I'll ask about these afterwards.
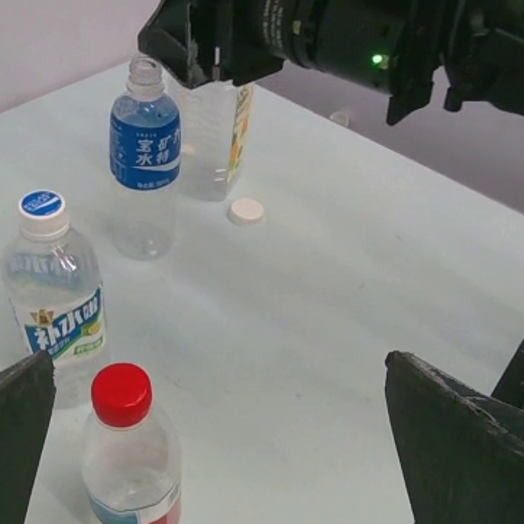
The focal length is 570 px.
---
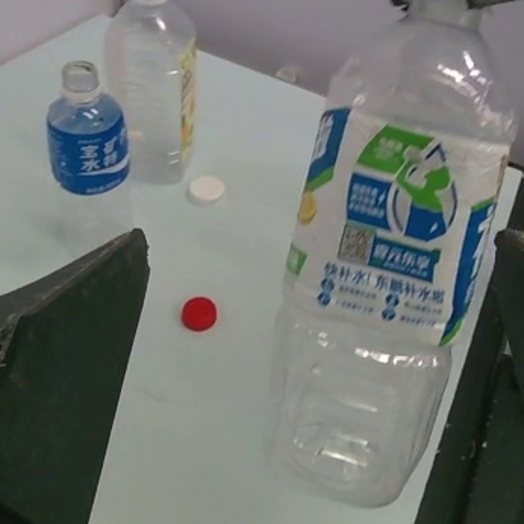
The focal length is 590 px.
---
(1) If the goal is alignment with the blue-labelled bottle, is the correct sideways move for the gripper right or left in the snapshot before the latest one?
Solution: left
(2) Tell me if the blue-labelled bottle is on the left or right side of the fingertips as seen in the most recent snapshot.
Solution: left
